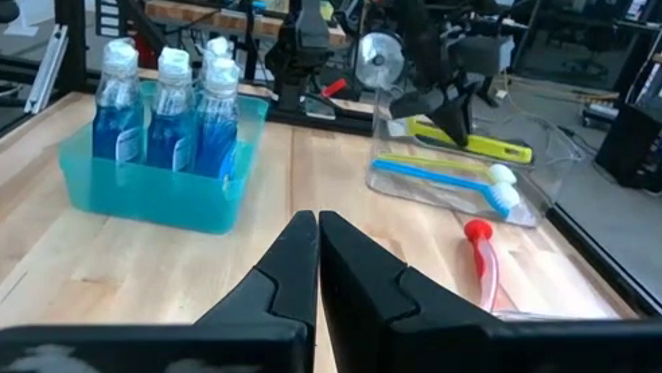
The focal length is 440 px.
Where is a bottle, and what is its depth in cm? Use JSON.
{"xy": [215, 109], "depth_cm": 41.0}
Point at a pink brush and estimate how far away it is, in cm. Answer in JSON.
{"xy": [479, 230], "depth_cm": 49.2}
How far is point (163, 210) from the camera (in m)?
0.44
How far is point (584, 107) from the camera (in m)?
4.50
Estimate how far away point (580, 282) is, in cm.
46.3
